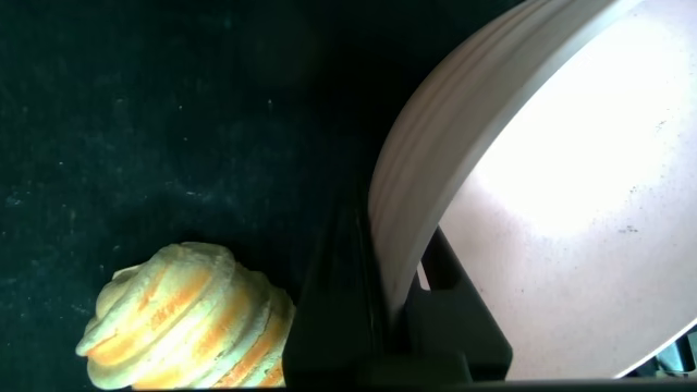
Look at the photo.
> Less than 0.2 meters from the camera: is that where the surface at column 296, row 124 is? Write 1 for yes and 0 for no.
1
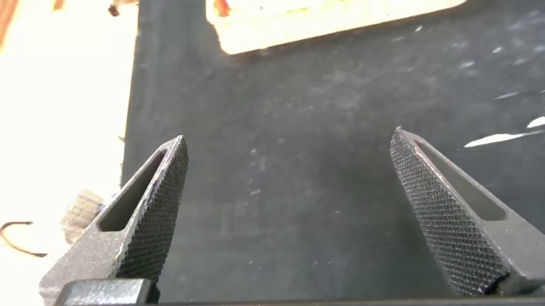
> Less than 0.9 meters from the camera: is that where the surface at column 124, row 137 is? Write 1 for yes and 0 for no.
1
